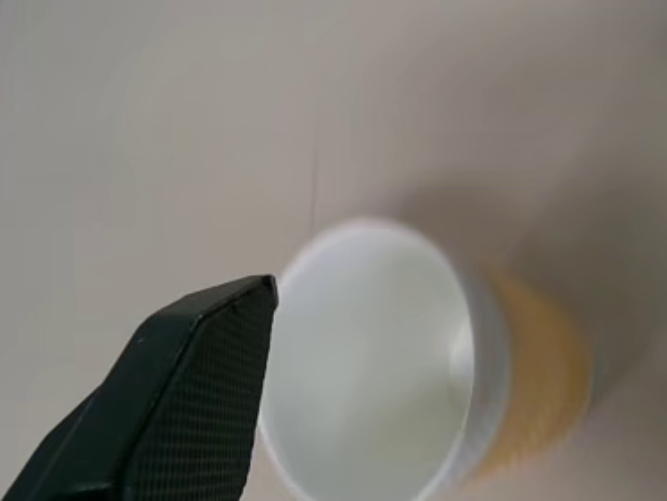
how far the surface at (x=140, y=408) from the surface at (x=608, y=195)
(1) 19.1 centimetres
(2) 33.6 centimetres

1

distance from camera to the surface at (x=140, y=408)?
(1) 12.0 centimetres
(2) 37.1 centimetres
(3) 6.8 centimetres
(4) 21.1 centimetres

3

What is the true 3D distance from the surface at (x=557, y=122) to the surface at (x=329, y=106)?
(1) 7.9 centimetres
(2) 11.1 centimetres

2

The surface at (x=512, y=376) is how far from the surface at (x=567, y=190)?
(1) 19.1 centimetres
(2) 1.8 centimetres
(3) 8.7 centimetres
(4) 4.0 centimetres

3

